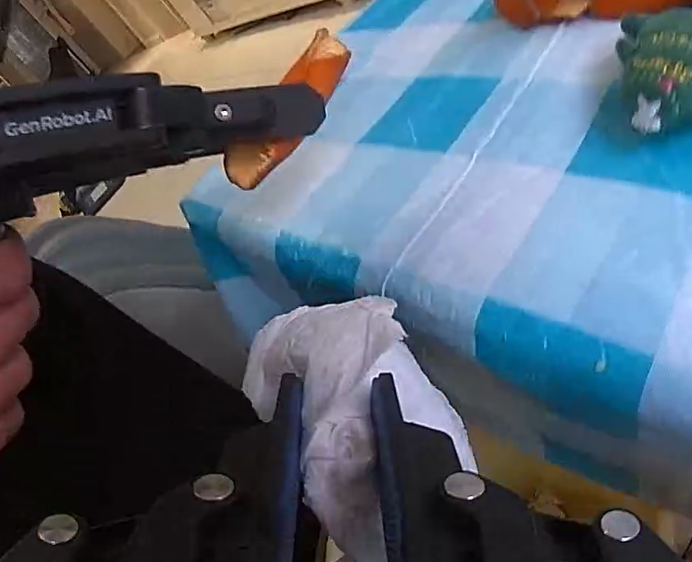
Need to know the nearer one: the crumpled white tissue at (335, 447) or the peel at (315, 62). Answer: the crumpled white tissue
Say how far the peel at (315, 62) is from the crumpled white tissue at (335, 447). No need to be exact. Answer: 113 millimetres
From this vantage point, how far off is the spot at pixel (531, 528)? No need to be exact. Answer: 68 millimetres
Estimate the distance between the camera and the spot at pixel (113, 6). No need to be exact. Answer: 3650 millimetres
The spot at pixel (215, 76) closer than 1000 millimetres to the lens? (Y/N) Answer: N
Along the viewing direction, how far away is the spot at pixel (662, 495)? No need to be exact. Answer: 124 millimetres
Depth to the spot at pixel (607, 538), please. No need to be exact. Answer: 64 millimetres
What is the direct line distance between the spot at pixel (113, 6) and the spot at pixel (556, 52)? No need to be exact. Answer: 4674 millimetres
